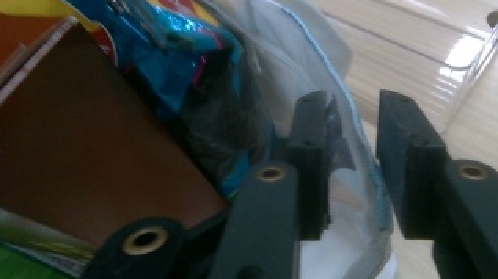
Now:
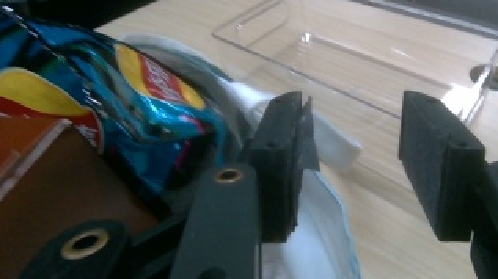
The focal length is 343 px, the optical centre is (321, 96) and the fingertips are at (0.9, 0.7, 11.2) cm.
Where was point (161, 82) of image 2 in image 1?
out of view
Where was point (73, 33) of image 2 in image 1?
out of view
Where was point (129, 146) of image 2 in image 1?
[145, 55]
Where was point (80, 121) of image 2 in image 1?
[92, 36]
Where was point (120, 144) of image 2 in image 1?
[135, 56]
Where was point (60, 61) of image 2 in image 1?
out of view
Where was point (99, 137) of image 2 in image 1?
[113, 54]
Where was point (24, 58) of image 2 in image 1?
out of view
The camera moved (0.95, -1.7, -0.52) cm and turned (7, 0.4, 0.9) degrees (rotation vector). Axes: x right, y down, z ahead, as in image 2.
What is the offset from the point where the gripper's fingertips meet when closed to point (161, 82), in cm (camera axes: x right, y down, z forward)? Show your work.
In image 1: out of view, so can't triangulate
Depth by eye ≈ 15.5 cm
Right of the camera = (x − centre x) × depth ÷ focal length = (161 − 321) × 15.5 ÷ 343 = -7.2 cm
Down from the camera = (y − centre y) × depth ÷ focal length = (82 − 96) × 15.5 ÷ 343 = -0.6 cm
From the fingertips = (right, down, depth) − fingertips = (-7.2, -0.6, 15.5) − (0.9, 0.7, 11.2) = (-8.1, -1.3, 4.3) cm
Between the fingers? no
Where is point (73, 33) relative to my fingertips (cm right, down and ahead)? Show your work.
In image 1: out of view, so can't triangulate
Depth by eye ≈ 14.1 cm
Right of the camera = (x − centre x) × depth ÷ focal length = (73 − 321) × 14.1 ÷ 343 = -10.2 cm
Down from the camera = (y − centre y) × depth ÷ focal length = (33 − 96) × 14.1 ÷ 343 = -2.6 cm
From the fingertips = (right, down, depth) − fingertips = (-10.2, -2.6, 14.1) − (0.9, 0.7, 11.2) = (-11.1, -3.3, 2.9) cm
Between the fingers? no
